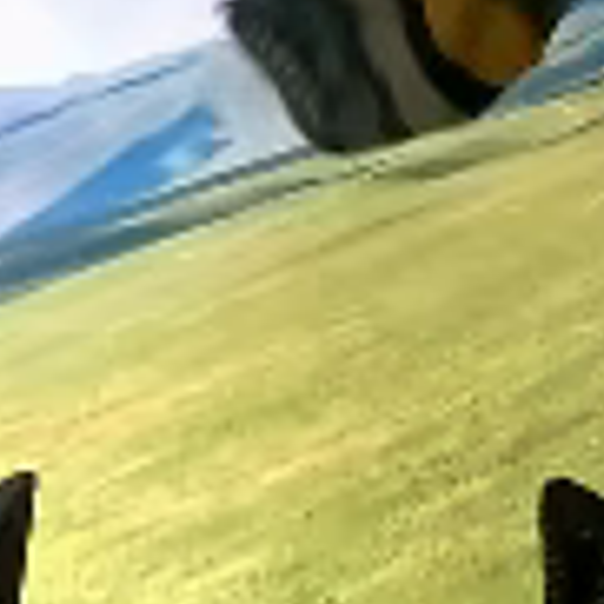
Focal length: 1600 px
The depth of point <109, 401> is 56.0 centimeters.
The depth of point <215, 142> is 63.5 centimeters.
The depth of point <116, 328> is 57.7 centimeters.
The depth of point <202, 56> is 64.9 centimeters.
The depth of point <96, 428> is 55.3 centimeters.
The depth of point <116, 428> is 55.6 centimeters.
